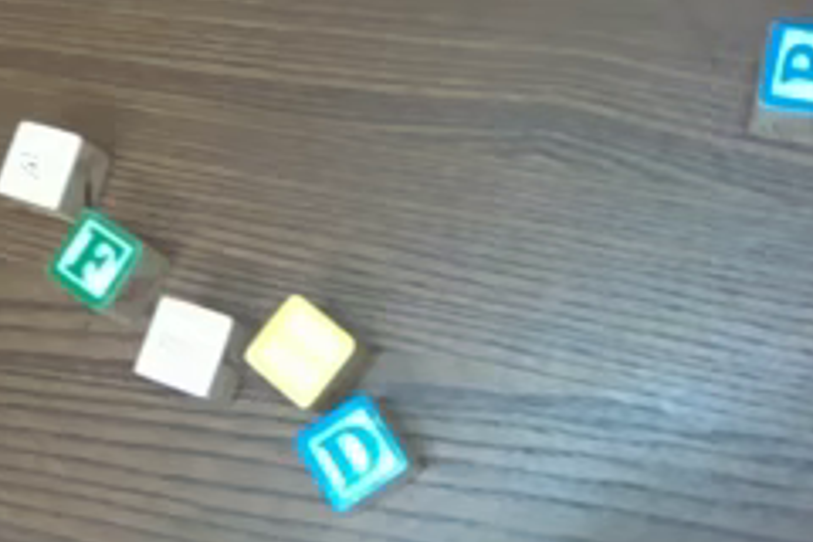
**Question:** I'm wondering whether the yellowish cube @ (303, 347) is less wide than 1 centimeter. Answer in JSON.
**Answer:** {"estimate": false}

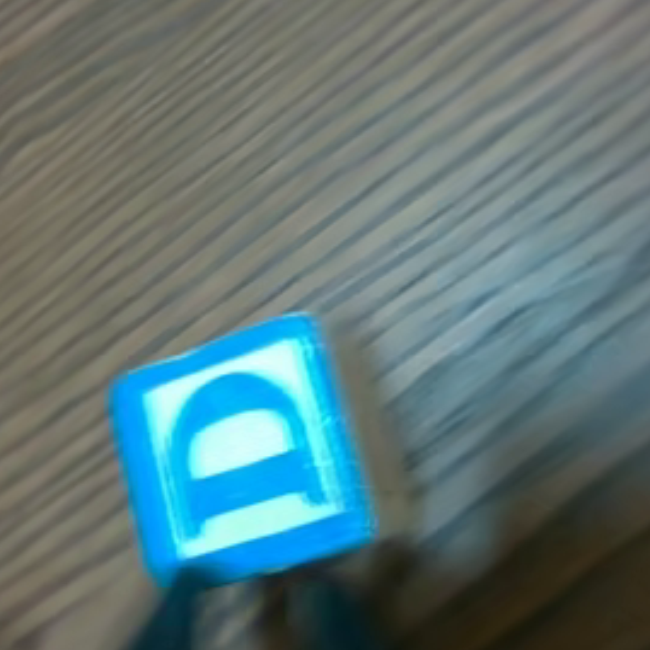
**Question:** I'm wondering whether the blue end block @ (242, 469) is less wide than 2 centimeters. Answer in JSON.
**Answer:** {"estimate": false}

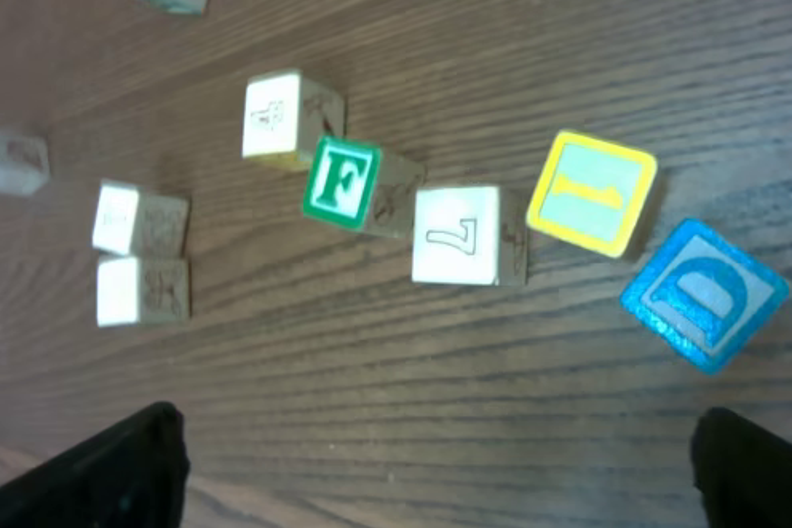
**Question:** I'm wondering whether the cream cube @ (468, 217) is less wide than 7 centimeters. Answer in JSON.
**Answer:** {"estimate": true}

